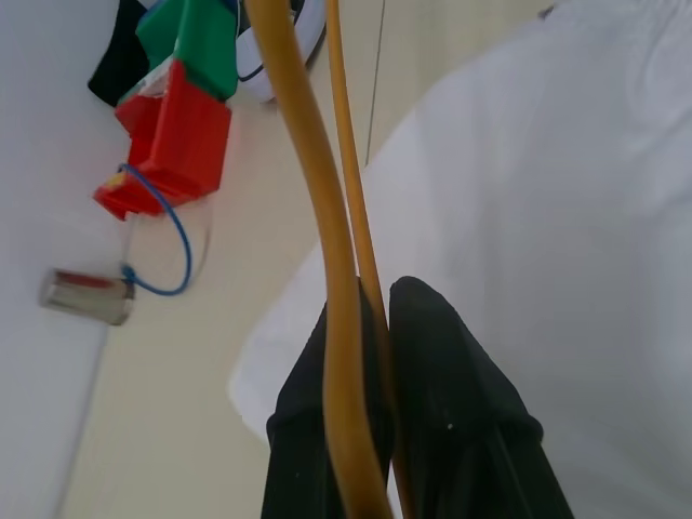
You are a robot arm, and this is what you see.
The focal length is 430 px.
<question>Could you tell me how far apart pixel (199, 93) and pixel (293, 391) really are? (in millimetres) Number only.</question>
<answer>455</answer>
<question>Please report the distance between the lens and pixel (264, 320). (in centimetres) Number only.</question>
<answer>32.3</answer>
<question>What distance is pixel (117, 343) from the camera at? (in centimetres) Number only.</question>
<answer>50.1</answer>
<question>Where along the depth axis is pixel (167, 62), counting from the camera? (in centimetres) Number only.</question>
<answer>43.7</answer>
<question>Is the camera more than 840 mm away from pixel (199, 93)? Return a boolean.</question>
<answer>False</answer>
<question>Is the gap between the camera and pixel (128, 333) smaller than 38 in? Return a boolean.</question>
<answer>True</answer>
